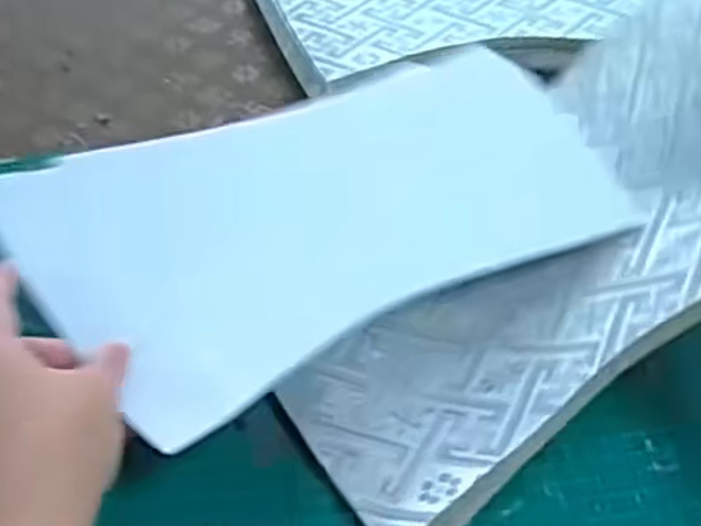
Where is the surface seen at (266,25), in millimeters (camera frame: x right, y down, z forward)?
(-64, -182, 699)

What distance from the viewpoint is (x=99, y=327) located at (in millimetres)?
443

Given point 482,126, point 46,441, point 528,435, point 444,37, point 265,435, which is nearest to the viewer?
point 46,441

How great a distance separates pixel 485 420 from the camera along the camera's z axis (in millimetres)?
429

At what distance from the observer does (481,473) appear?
0.41 metres

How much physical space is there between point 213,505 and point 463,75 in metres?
0.31

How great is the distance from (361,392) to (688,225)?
6.91 inches

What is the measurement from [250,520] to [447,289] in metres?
0.15

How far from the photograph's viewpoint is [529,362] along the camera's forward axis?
438mm

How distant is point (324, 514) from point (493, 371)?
0.10m

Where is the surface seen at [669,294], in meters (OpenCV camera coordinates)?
(0.142, 0.014, 0.409)

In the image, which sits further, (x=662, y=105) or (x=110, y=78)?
(x=110, y=78)

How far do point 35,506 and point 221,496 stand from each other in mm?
124

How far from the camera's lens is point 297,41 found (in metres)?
0.65

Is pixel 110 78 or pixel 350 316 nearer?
pixel 350 316

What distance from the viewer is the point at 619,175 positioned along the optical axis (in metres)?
0.48

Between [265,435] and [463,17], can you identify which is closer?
[265,435]

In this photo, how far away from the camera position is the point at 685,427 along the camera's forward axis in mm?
455

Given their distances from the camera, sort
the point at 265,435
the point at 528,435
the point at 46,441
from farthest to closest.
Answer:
the point at 265,435, the point at 528,435, the point at 46,441

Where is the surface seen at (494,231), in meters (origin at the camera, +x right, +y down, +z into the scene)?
(0.078, -0.017, 0.493)

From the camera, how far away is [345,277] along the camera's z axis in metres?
0.49

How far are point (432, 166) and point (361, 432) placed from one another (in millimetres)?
168

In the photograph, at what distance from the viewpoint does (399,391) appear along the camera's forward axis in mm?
453
